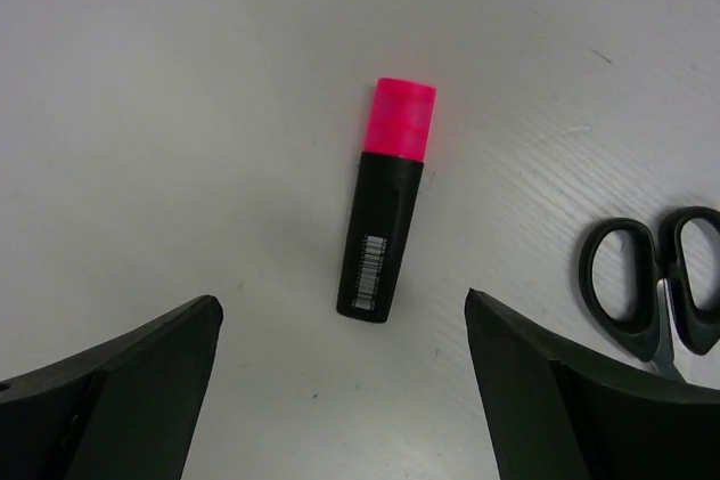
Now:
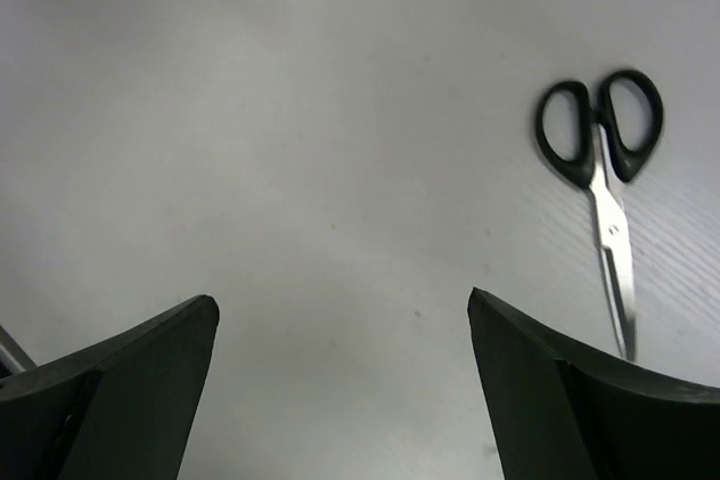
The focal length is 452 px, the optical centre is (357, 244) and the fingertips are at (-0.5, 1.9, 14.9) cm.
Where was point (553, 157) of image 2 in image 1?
[601, 316]
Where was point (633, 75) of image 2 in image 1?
[710, 215]
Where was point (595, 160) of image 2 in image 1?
[659, 322]
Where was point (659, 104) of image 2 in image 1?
out of view
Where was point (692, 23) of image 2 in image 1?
out of view
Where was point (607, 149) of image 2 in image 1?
[672, 309]
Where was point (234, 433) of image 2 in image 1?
out of view
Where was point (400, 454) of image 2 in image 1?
out of view
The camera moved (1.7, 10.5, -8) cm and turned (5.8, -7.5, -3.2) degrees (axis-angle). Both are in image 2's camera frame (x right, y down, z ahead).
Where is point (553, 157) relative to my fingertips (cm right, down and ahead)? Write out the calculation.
In image 1: (601, 316)
Lens distortion: small
With the camera's turn undone = (601, 316) rotated by (-5.8, 7.5, 3.2) degrees = (685, 389)
Parallax in y = 389 − 157 = 232 px
Pixels from centre = 389 − 244 = 145 px
Depth = (focal length × move down − pixels from centre × move ahead) / parallax = (452 × 10.5 − 145 × (-8)) / 232 = (4746 − (-1160)) / 232 = 5906 / 232 = 25.5 cm
Right of the camera = (x − centre x) × depth / focal length = (553 − 357) × 25.5 / 452 = 11.1 cm
Down from the camera = (y − centre y) × depth / focal length = (157 − 244) × 25.5 / 452 = -4.9 cm
Offset = (right, down, depth) − fingertips = (11.1, -4.9, 25.5) − (-0.5, 1.9, 14.9) = (11.6, -6.8, 10.6) cm
Between the fingers? no
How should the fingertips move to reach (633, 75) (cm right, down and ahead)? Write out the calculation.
In image 1: (710, 215)
Lens distortion: small
With the camera's turn undone = (710, 215) rotated by (-5.8, 7.5, 3.2) degrees = (817, 284)
Parallax in y = 284 − 75 = 209 px
Pixels from centre = 284 − 244 = 40 px
Depth = (focal length × move down − pixels from centre × move ahead) / parallax = (452 × 10.5 − 40 × (-8)) / 209 = (4746 − (-320)) / 209 = 5066 / 209 = 24.2 cm
Right of the camera ≈ 15.0 cm
Down from the camera ≈ -9.2 cm
Offset = (right, down, depth) − fingertips = (15.0, -9.2, 24.2) − (-0.5, 1.9, 14.9) = (15.5, -11.1, 9.3) cm
Between the fingers? no
